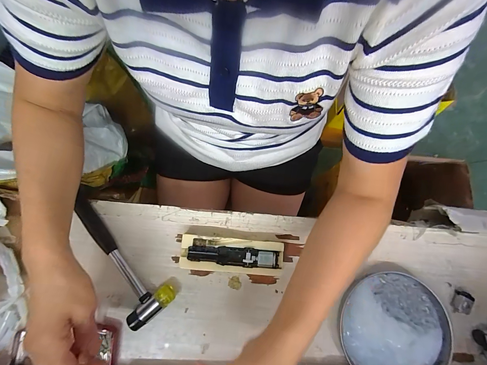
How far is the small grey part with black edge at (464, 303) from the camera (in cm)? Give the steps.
Endpoints: (463, 289), (456, 312)
True span ≈ 3.3 cm
Apparent span = √((463 - 456)² + (312 - 289)²) = 24 px
Focal length ≈ 250 px
Depth = focal length · true span / apparent span = 250 · 3.3 / 24 = 34.4 cm
